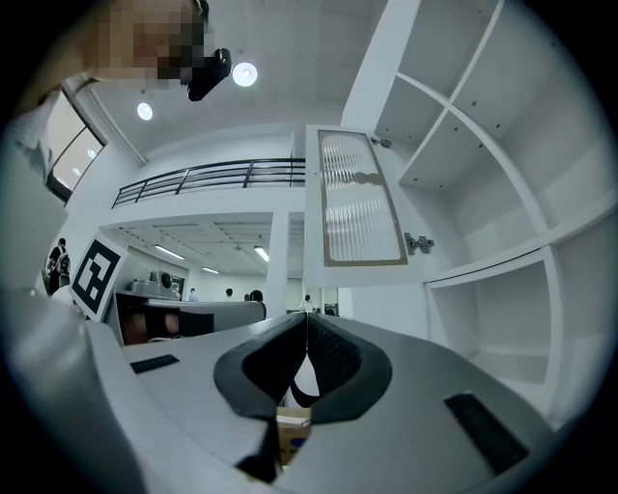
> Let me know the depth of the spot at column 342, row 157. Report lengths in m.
About 0.444 m
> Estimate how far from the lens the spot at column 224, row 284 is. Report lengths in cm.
About 483.5 cm
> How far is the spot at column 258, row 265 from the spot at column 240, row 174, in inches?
About 115.8 in
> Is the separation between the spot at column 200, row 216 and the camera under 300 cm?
Yes
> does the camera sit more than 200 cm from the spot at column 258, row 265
Yes
